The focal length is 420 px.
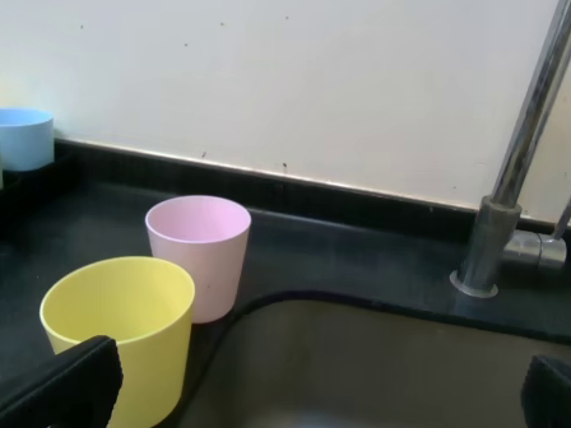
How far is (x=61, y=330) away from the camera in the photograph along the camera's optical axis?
9.20 inches

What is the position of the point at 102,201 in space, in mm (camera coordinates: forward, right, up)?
(496, -207, 13)

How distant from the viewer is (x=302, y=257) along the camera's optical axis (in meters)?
0.420

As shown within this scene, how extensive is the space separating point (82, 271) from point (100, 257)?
0.154 metres

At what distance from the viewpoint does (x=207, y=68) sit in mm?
465

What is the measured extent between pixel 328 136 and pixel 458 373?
0.279 metres

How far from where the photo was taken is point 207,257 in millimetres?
297

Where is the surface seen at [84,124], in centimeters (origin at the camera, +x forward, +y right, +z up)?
(52.3, -23.9, 10.7)

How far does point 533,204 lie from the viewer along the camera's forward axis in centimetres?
45.2

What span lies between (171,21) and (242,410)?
15.26 inches

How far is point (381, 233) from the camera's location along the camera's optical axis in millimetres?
473

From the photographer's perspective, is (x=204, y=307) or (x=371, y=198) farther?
(x=371, y=198)

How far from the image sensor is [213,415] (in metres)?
0.264

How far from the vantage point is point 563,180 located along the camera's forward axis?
432 mm

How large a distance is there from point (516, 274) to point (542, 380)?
0.383 m

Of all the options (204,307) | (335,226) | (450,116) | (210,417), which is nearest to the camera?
(210,417)

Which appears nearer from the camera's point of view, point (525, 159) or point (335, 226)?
point (525, 159)

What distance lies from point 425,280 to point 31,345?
0.326 meters

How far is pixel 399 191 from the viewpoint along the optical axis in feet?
1.571

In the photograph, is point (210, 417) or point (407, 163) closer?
point (210, 417)

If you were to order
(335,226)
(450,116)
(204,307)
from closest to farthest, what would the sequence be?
(204,307) → (450,116) → (335,226)

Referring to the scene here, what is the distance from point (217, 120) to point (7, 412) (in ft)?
1.452

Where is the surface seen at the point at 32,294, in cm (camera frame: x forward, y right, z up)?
(34.9, -20.1, -6.5)
